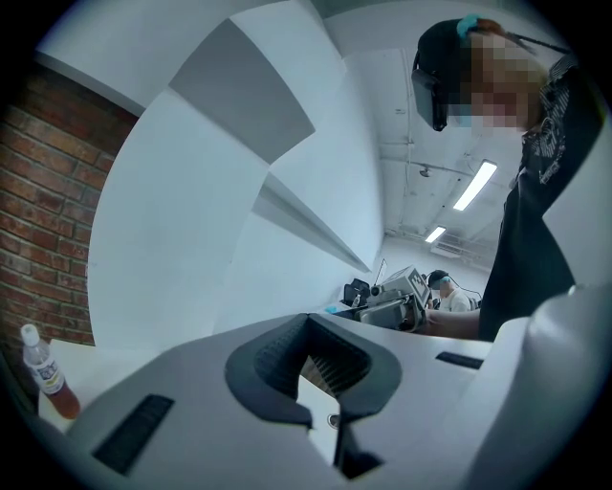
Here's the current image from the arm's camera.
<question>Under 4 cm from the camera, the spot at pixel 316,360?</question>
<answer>no</answer>
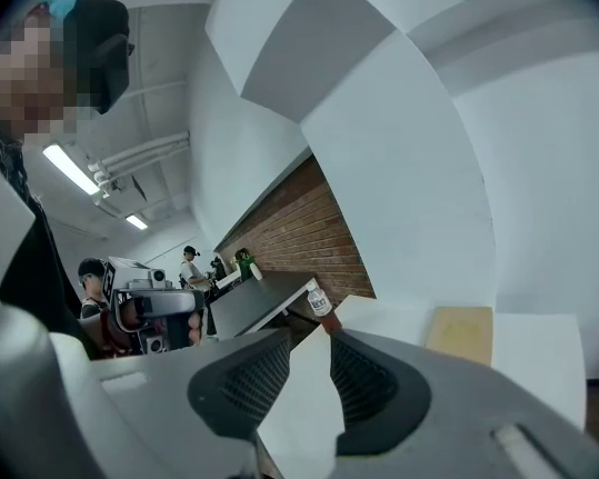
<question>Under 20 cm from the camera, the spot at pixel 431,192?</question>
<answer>no</answer>
